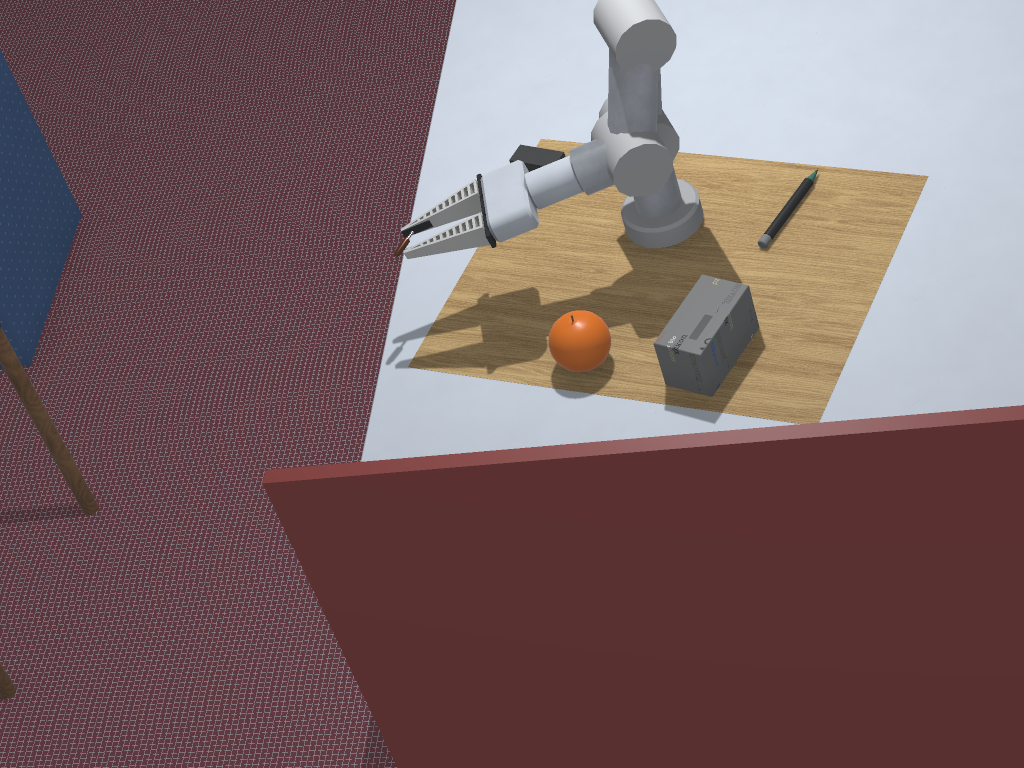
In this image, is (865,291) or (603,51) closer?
(865,291)

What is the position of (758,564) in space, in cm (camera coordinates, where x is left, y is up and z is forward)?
(-27.2, -19.9, 280.1)

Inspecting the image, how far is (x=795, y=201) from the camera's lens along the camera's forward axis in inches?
126.53

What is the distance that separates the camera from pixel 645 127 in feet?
10.05

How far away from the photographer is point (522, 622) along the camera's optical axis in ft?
9.60

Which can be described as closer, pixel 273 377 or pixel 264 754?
pixel 264 754

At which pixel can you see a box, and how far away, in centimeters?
[706,335], 299.7 centimeters

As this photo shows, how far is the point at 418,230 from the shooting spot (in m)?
3.17

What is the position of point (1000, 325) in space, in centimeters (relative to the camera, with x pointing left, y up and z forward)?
(-57.5, 6.9, 299.2)

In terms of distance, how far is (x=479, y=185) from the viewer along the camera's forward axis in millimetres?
3157

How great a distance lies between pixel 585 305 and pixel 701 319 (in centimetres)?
22.1

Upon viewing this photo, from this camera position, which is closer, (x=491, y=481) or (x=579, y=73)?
(x=491, y=481)

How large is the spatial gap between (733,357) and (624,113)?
1.055ft

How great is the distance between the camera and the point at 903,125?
3281 mm

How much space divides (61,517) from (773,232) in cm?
158.4

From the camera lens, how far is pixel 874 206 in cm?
318.8

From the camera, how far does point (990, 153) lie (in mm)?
3203

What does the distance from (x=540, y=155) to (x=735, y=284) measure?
43.0 cm
